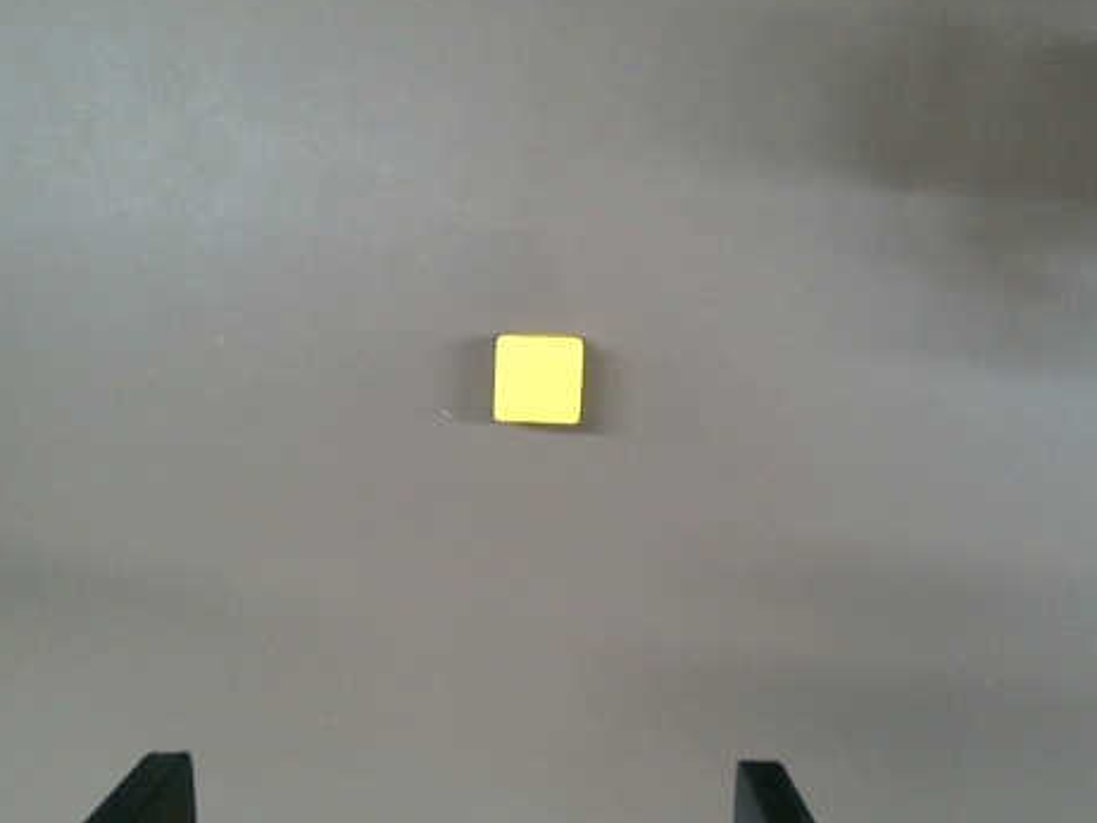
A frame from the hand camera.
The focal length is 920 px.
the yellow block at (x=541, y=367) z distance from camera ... 52.8 cm
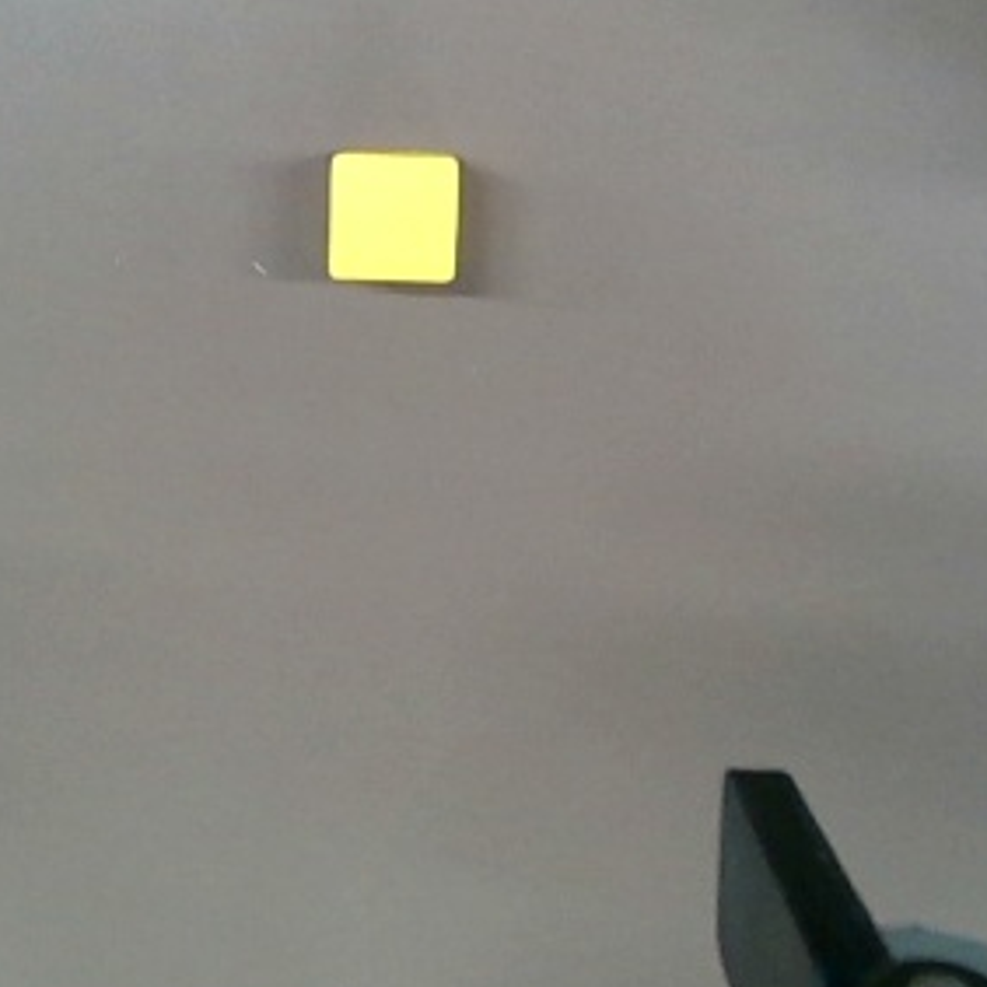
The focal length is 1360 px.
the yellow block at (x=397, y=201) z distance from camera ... 52.8 cm
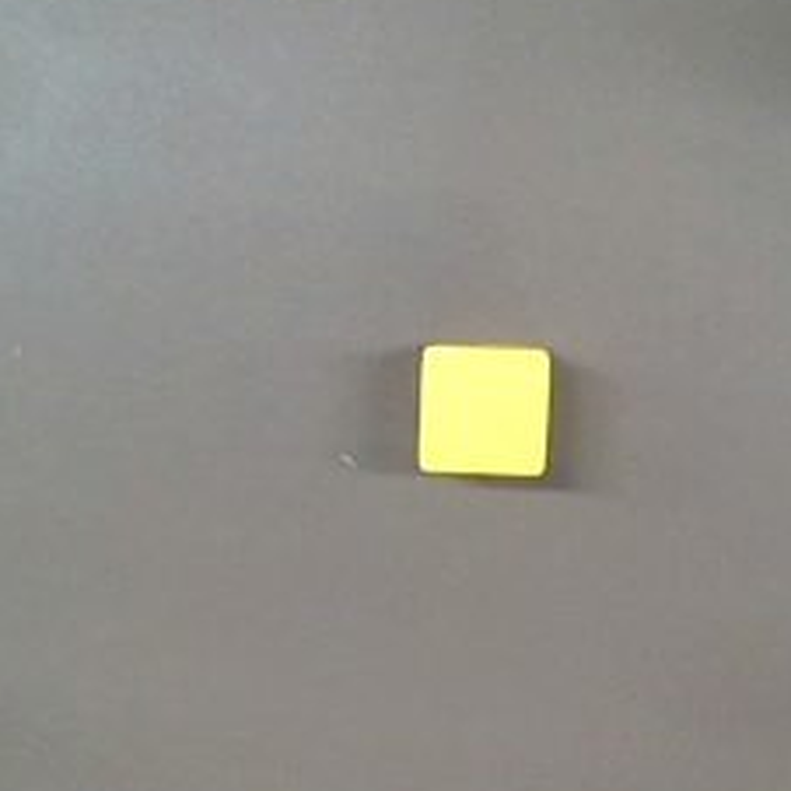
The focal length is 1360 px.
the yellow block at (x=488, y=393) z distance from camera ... 52.8 cm
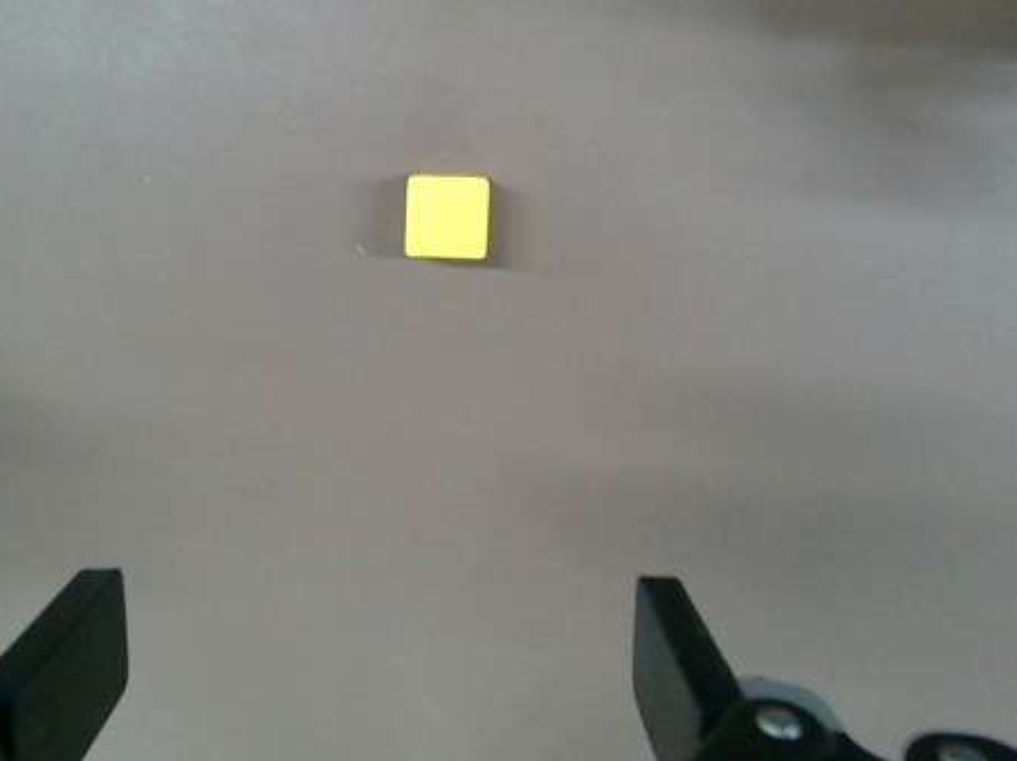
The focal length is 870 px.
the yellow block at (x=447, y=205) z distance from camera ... 52.7 cm
